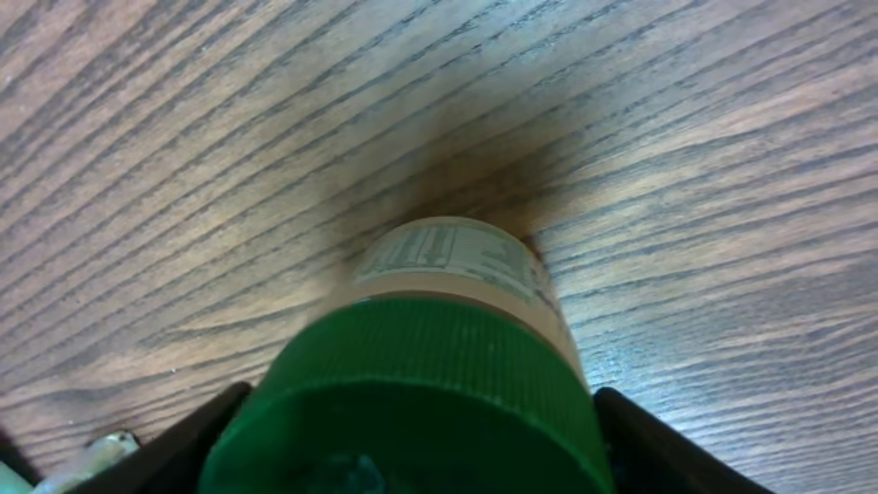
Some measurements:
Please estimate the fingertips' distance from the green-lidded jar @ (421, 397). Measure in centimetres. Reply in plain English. Straight-line range from the fingertips to the green-lidded jar @ (421, 397): 3.9 cm.
